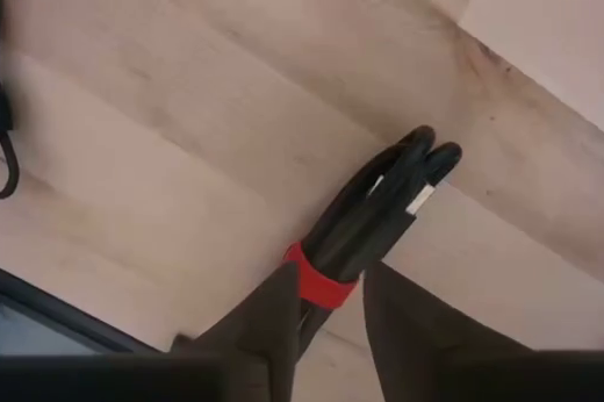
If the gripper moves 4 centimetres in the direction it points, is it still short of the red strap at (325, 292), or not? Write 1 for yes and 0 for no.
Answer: 0
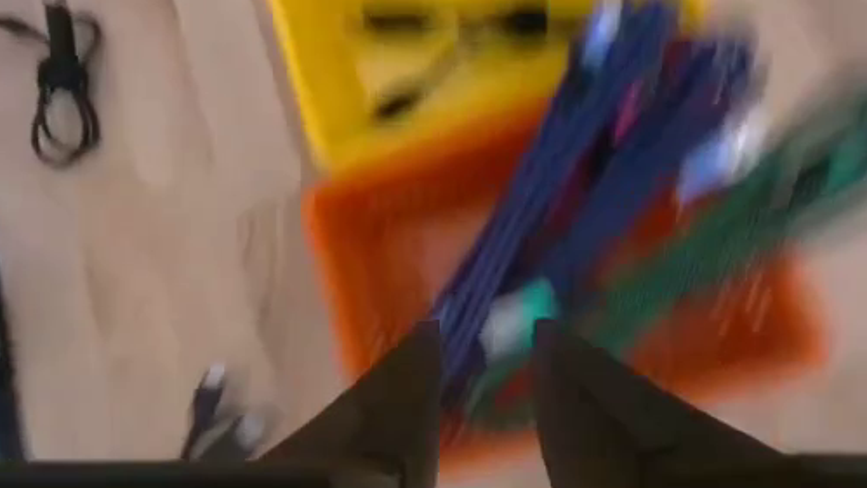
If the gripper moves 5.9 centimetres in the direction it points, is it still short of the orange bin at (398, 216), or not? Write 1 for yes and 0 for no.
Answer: 1
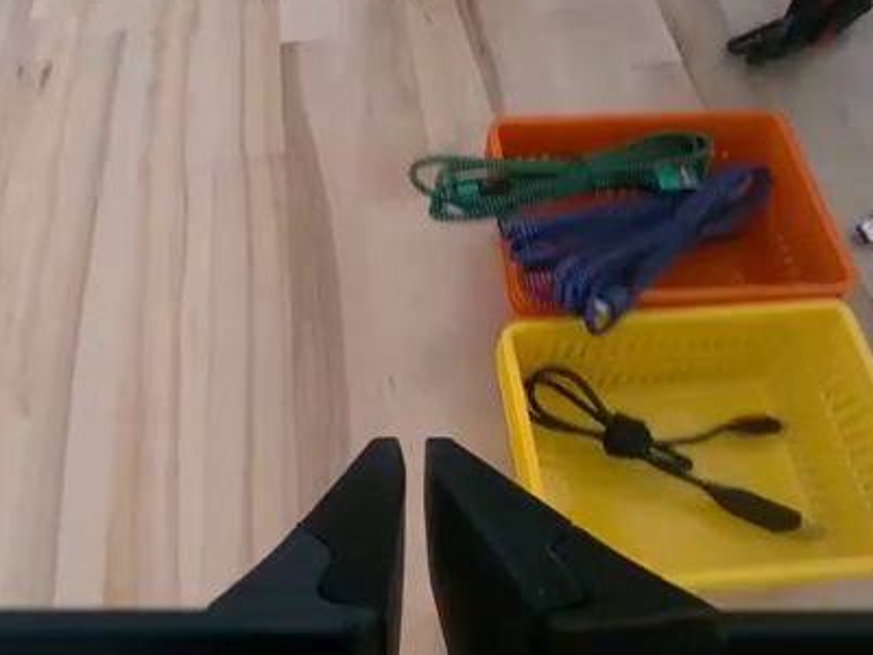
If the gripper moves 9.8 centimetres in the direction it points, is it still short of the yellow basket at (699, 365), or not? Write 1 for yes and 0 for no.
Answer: 1
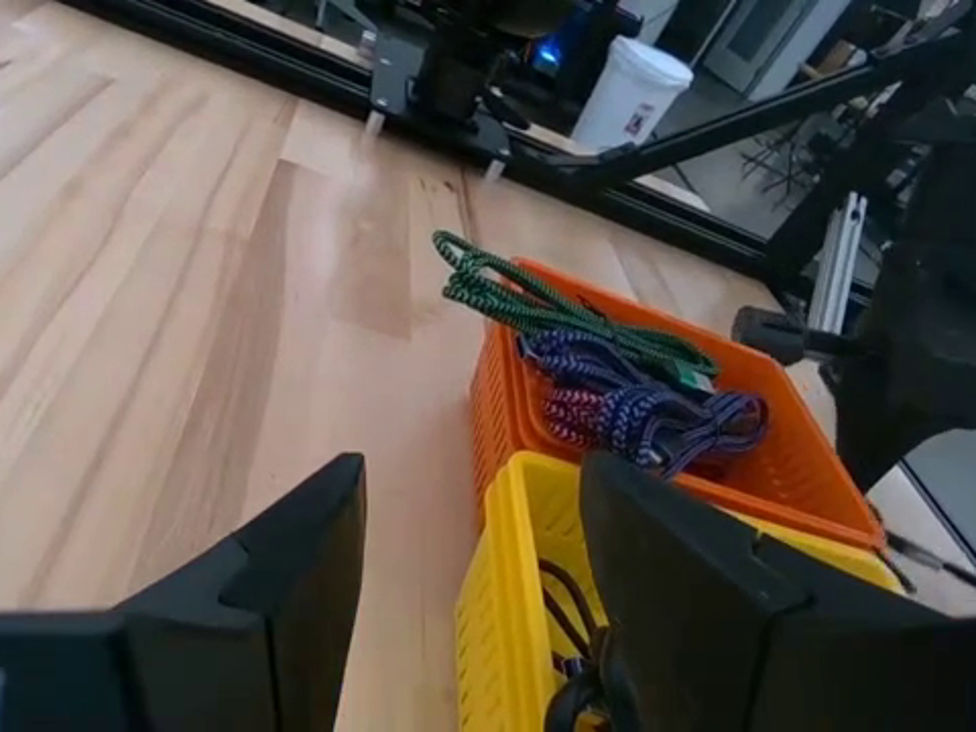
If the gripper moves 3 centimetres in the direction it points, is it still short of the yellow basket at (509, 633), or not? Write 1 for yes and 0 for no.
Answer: 1
